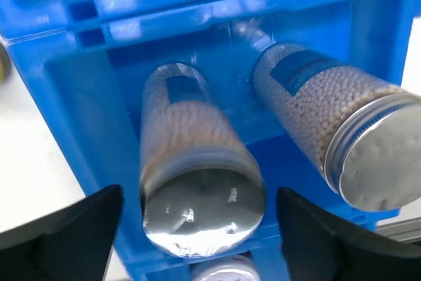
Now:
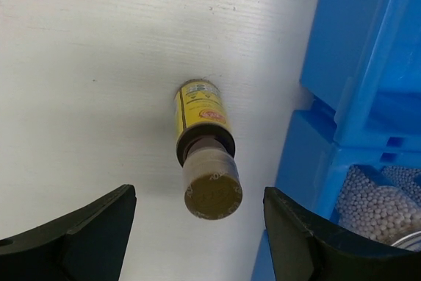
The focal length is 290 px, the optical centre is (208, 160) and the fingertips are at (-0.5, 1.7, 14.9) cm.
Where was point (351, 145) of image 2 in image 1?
[21, 32]
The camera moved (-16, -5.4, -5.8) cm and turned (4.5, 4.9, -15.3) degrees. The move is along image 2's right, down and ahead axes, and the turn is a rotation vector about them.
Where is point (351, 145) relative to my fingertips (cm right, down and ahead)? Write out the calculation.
Match in image 1: (21, 32)
Lens distortion: small
Without the rotation = (21, 32) rotated by (-4.5, -4.9, 15.3) degrees = (31, 4)
Disparity in x = 31 - 351 = -320 px
Pixels from centre = 31 - 208 = -177 px
Depth = (focal length * move right - pixels from centre * move ahead) / disparity = (290 * (-16) - (-177) * (-5.8)) / (-320) = (-4640 - 1026.6) / (-320) = -5666.6 / (-320) = 17.7 cm
Right of the camera = (x - centre x) * depth / focal length = (351 - 208) * 17.7 / 290 = 8.7 cm
Down from the camera = (y - centre y) * depth / focal length = (145 - 160) * 17.7 / 290 = -0.9 cm
Offset = (right, down, depth) - fingertips = (8.7, -0.9, 17.7) - (-0.5, 1.7, 14.9) = (9.2, -2.6, 2.8) cm
Between the fingers? no
